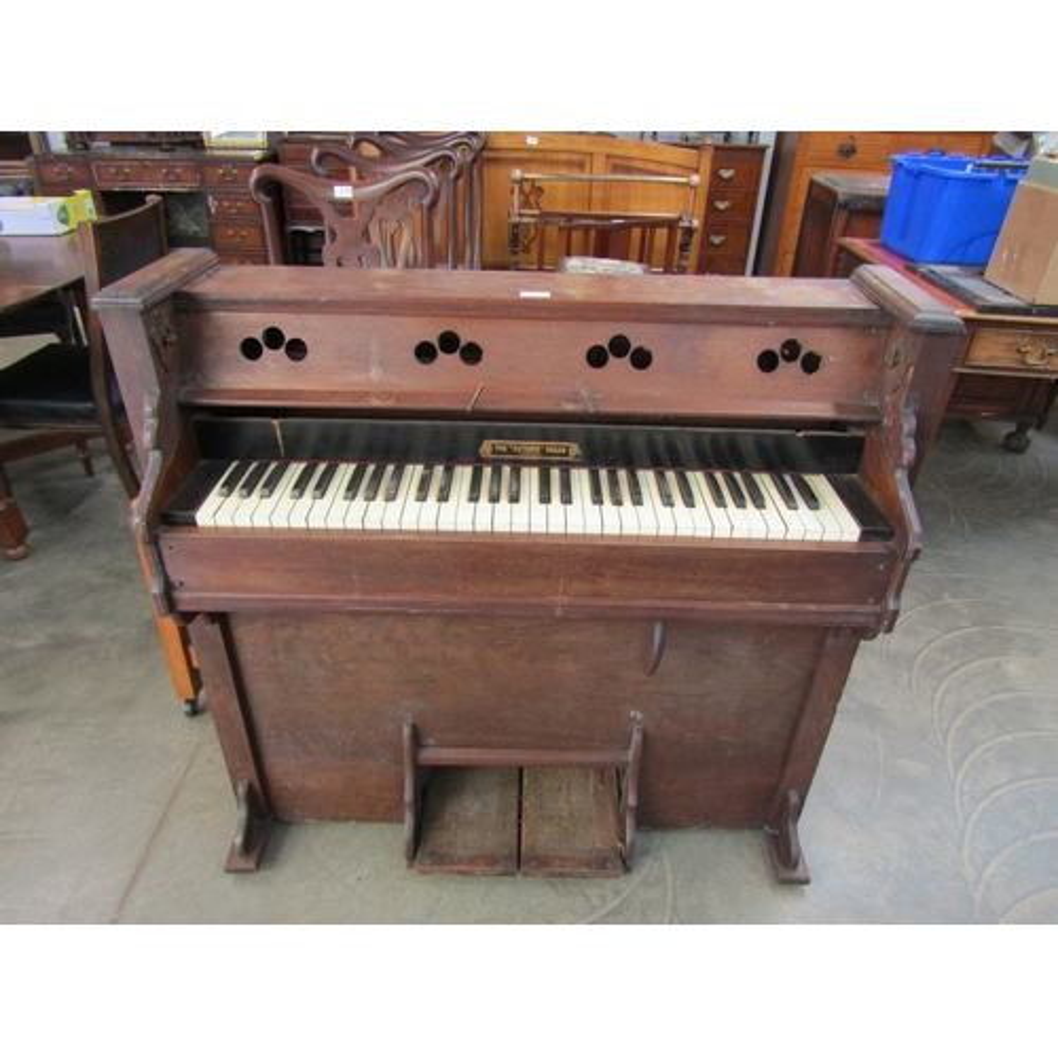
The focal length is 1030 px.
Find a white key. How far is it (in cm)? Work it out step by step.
Pixel: (538, 506)
Opposite edges: (536, 466), (549, 532)
Size in the image = √((549 - 536)² + (532 - 466)²) = 67 px
Actual size ≈ 8.8 cm
Depth = focal length × actual size / size in the image = 1030 × 8.8 / 67 = 135.3 cm
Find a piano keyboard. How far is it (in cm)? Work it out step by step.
Pixel: (532, 500)
Opposite edges: (176, 506), (887, 525)
Size in the image = √((887 - 176)² + (525 - 506)²) = 711 px
Actual size ≈ 95.7 cm
Depth = focal length × actual size / size in the image = 1030 × 95.7 / 711 = 138.6 cm
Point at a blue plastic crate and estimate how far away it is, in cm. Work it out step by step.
Pixel: (949, 206)
Opposite edges: (881, 233), (1027, 170)
Size in the image = √((1027 - 881)² + (233 - 170)²) = 159 px
Actual size ≈ 37.1 cm
Depth = focal length × actual size / size in the image = 1030 × 37.1 / 159 = 240.3 cm
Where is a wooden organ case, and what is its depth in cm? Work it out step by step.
Pixel: (521, 542)
Opposite edges: (134, 523), (915, 555)
Size in the image = √((915 - 134)² + (555 - 523)²) = 782 px
Actual size ≈ 107.5 cm
Depth = focal length × actual size / size in the image = 1030 × 107.5 / 782 = 141.6 cm
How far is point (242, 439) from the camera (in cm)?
145.5
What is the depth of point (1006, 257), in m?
2.253
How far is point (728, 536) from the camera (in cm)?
135.8
